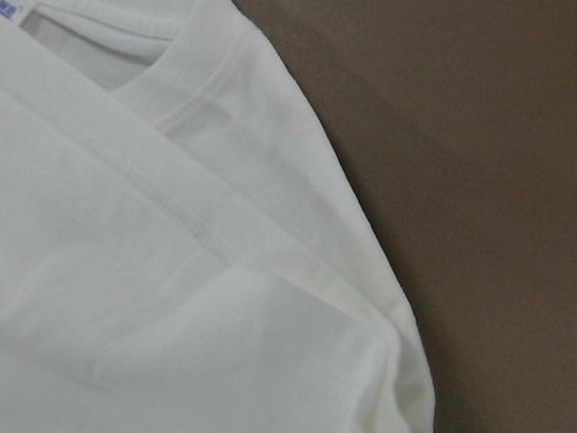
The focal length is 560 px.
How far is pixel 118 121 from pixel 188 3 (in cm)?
5.6

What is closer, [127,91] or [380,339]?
[380,339]

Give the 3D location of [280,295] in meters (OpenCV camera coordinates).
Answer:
(-0.003, 0.028, 0.203)

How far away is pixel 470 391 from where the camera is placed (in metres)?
0.211

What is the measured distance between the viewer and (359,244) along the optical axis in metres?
0.210

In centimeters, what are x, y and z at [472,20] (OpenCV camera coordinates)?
(6.9, -7.4, 20.8)

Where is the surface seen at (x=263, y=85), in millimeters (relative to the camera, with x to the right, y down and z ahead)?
(-10, -52, 223)

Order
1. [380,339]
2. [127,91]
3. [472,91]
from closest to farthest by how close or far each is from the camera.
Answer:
1. [380,339]
2. [472,91]
3. [127,91]

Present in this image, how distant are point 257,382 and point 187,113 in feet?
0.359

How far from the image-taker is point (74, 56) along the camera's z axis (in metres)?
0.240

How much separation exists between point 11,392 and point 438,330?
182 mm

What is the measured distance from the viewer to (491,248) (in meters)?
0.208

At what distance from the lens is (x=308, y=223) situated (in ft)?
0.711

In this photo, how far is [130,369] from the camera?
0.735ft

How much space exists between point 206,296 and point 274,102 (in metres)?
0.081

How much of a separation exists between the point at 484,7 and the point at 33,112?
0.188 meters

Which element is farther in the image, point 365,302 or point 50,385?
point 50,385

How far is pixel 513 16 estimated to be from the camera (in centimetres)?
20.5

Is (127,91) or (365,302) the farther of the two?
(127,91)

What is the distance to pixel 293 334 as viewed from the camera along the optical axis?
19.9cm

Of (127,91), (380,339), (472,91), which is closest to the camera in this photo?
(380,339)

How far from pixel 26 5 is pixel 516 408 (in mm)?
258

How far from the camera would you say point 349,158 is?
218mm
